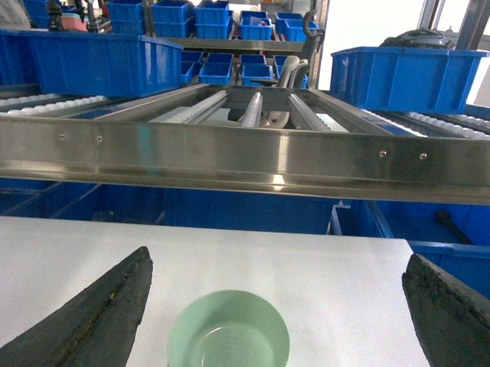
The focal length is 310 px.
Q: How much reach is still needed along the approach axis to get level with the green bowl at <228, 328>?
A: 15.1 centimeters.
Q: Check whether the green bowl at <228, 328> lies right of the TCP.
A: No.
